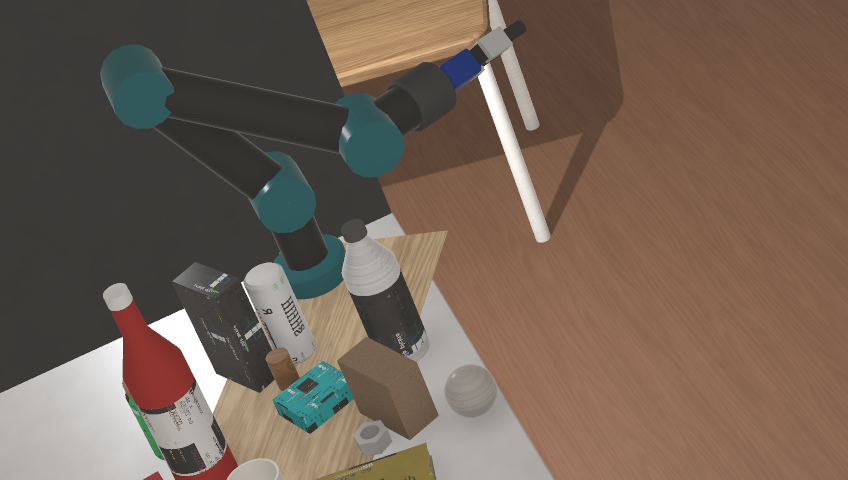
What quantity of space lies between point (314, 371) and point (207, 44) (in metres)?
0.51

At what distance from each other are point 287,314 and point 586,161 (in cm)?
151.1

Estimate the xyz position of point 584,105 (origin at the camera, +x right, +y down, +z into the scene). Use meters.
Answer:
(0.319, -0.268, 4.309)

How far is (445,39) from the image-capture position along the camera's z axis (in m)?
3.75

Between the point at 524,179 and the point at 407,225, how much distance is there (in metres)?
0.35

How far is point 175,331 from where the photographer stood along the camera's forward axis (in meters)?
2.93

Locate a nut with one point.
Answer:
(372, 438)

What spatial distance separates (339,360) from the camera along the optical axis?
2.61 metres

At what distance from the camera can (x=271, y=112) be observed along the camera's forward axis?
2.69m

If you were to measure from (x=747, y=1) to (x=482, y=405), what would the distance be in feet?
6.80

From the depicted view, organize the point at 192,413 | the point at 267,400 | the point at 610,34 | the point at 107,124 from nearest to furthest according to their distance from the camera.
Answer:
the point at 192,413 < the point at 267,400 < the point at 107,124 < the point at 610,34

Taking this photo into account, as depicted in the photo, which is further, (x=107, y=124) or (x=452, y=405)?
(x=107, y=124)

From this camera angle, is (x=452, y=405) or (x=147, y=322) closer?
(x=452, y=405)

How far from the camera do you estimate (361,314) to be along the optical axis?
8.785 feet

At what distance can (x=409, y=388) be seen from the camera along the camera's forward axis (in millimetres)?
2571

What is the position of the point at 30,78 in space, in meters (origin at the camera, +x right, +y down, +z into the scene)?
(-0.523, -0.215, 2.878)

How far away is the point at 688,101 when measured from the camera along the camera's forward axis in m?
4.21

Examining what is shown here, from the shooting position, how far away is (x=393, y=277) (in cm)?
264.8

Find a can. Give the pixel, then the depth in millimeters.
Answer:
(279,311), 2734 millimeters
